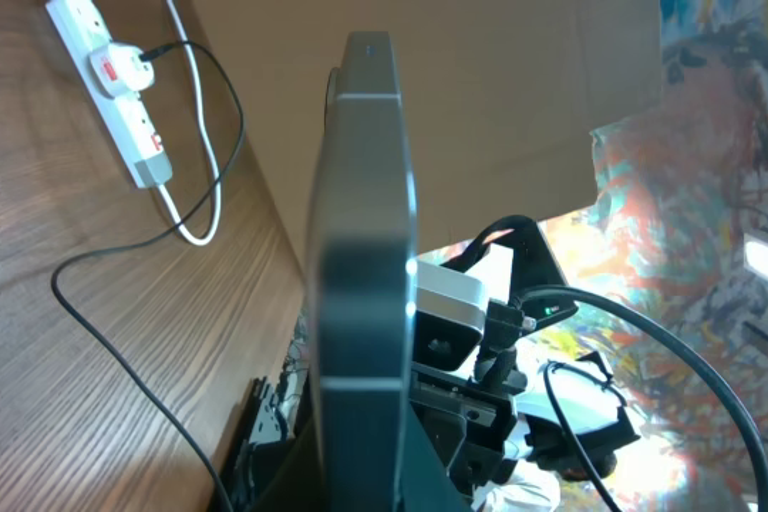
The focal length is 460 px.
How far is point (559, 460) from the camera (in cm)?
47.4
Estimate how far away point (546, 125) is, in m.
0.884
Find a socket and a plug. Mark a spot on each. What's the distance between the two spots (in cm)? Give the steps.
Socket: at (127, 118), depth ~ 49.8 cm
Plug: at (124, 71), depth ~ 46.5 cm
Gap across the image ~ 4.0 cm
Depth gap = 49.8 - 46.5 = 3.3 cm
Straight-line distance = sqrt(gap across the image**2 + depth gap**2) = sqrt(4.0**2 + 3.3**2) = 5.2 cm
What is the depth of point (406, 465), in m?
0.065
